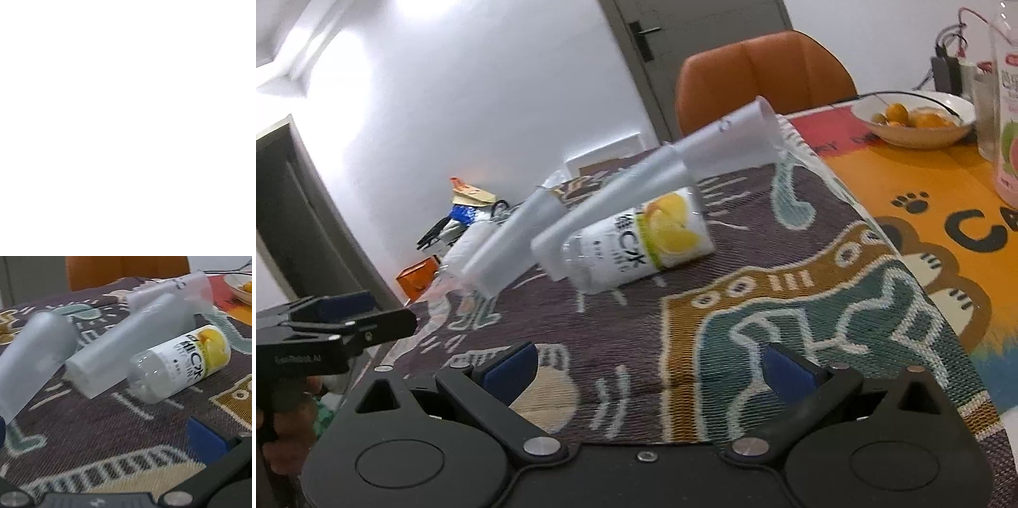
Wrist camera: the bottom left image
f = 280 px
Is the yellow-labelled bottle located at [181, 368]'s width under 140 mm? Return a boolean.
True
